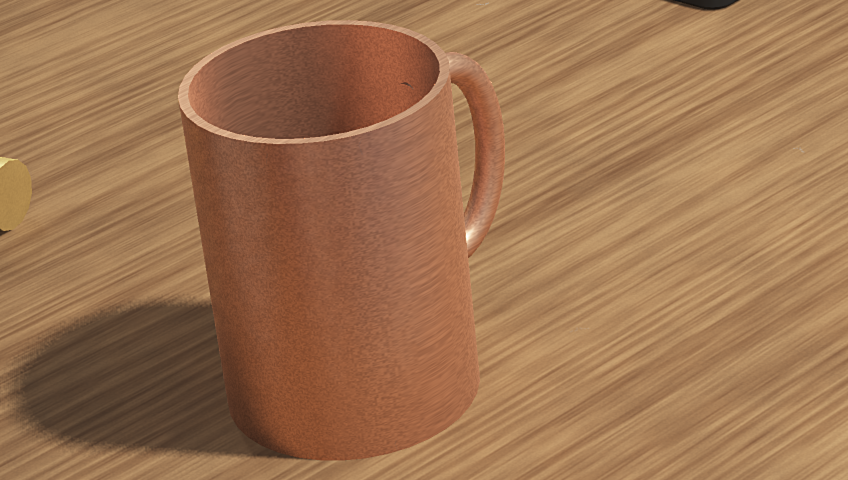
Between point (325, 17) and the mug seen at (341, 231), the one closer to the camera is the mug seen at (341, 231).
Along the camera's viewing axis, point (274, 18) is 102.8 centimetres out.
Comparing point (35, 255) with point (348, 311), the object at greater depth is point (35, 255).
